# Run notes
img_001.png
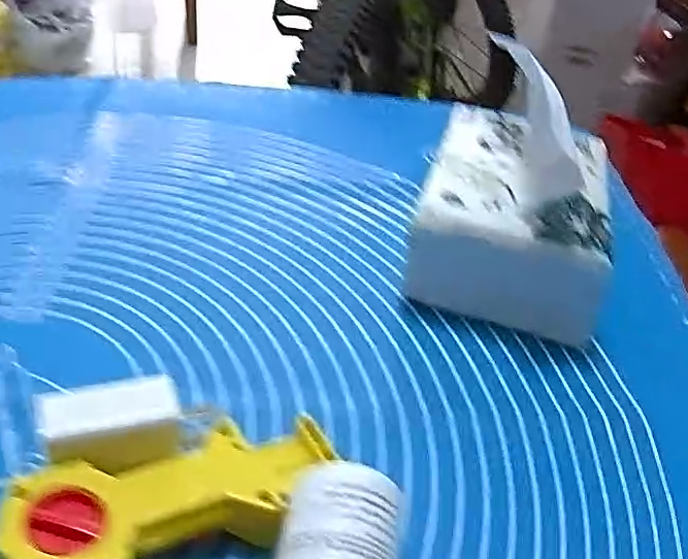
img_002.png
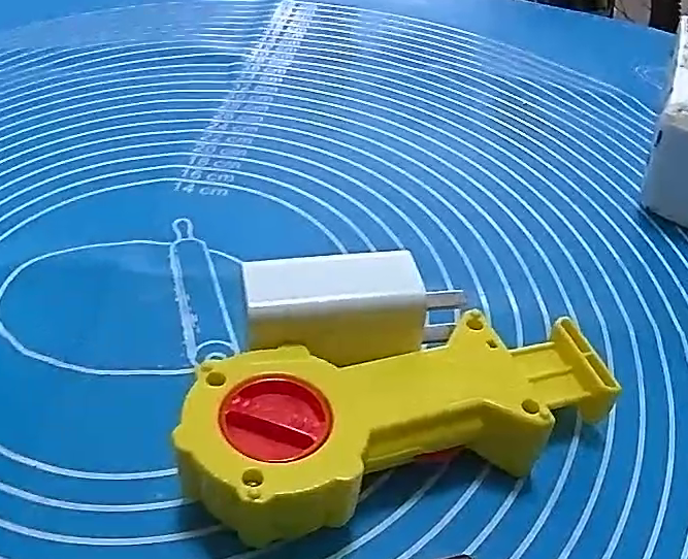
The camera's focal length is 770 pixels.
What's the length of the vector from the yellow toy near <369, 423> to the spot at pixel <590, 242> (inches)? about 5.6 inches
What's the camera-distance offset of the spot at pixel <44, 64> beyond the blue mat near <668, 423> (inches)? about 6.6 inches
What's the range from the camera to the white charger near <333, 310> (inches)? about 7.5 inches
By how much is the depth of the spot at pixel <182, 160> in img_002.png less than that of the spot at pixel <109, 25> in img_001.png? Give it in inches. 66.1 inches
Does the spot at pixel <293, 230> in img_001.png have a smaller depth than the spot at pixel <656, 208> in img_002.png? no
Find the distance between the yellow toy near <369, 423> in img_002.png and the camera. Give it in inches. about 6.9 inches
